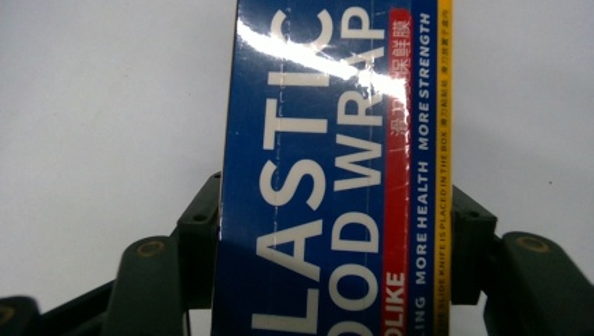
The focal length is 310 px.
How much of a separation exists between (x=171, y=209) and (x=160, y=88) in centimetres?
4.9

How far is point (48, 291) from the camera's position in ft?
0.383

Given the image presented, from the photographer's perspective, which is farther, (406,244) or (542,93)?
(542,93)

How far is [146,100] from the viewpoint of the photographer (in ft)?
0.405

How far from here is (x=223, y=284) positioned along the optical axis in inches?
2.22

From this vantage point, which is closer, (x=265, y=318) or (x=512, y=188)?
(x=265, y=318)

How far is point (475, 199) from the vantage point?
122 mm

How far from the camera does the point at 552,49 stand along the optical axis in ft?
0.421

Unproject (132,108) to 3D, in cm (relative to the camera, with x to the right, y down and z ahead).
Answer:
(-6.7, -2.4, 12.3)

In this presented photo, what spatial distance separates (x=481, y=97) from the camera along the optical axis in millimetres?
126

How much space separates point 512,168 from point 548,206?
0.83 inches

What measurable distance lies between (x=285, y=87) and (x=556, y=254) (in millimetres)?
63

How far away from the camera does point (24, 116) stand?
0.122 m

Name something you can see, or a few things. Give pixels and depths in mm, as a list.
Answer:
- glossy box (329,174): 57 mm

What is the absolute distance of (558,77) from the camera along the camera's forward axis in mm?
127

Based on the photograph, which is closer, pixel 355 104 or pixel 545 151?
pixel 355 104

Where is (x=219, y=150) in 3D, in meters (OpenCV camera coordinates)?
(-0.031, -0.007, 0.122)

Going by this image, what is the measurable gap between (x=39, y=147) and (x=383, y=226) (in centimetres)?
13.7
